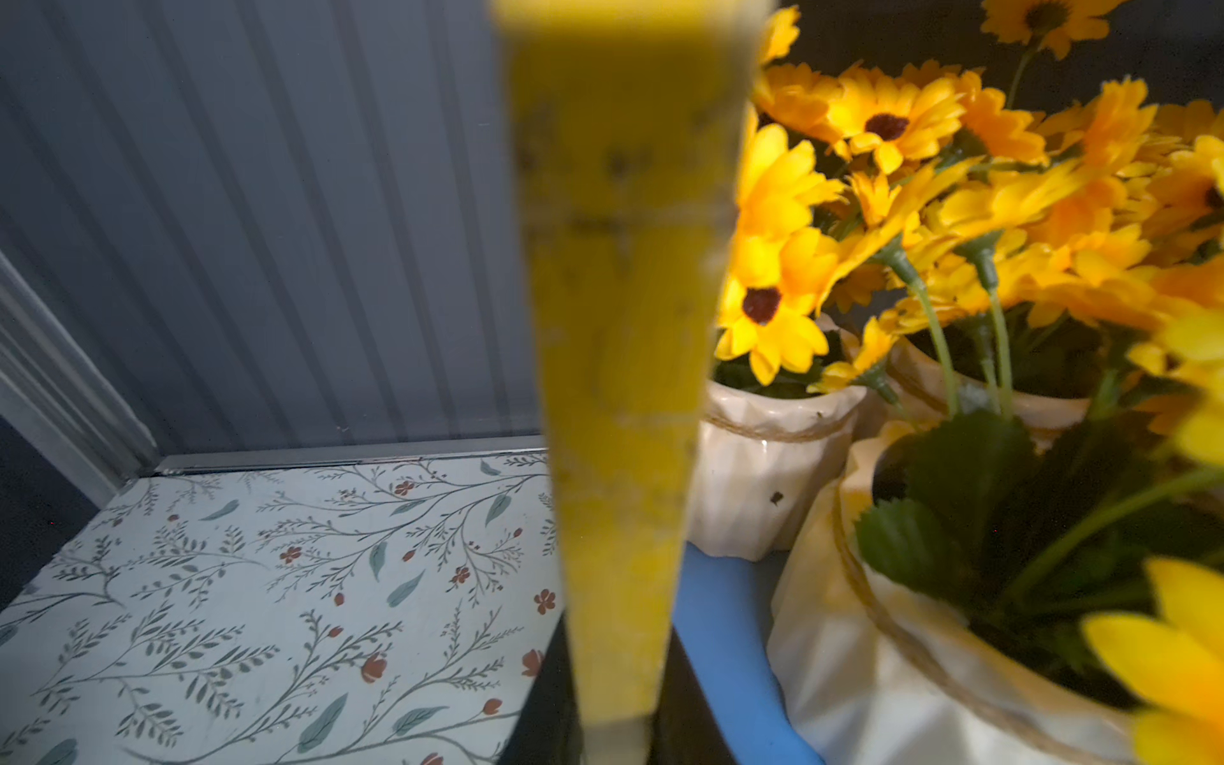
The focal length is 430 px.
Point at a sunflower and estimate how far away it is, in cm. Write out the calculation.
Position in the image: (890, 118)
Edges: (826, 117), (955, 130)
Size in the image = sqrt((955 - 826)^2 + (130 - 117)^2) = 130 px
Physical size ≈ 3.6 cm
Distance = focal length * physical size / size in the image = 430 * 3.6 / 130 = 11.9 cm
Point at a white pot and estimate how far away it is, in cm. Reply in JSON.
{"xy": [869, 710], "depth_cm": 12.3}
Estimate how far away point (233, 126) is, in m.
0.293
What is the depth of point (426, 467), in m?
0.413
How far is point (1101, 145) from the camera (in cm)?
12.1
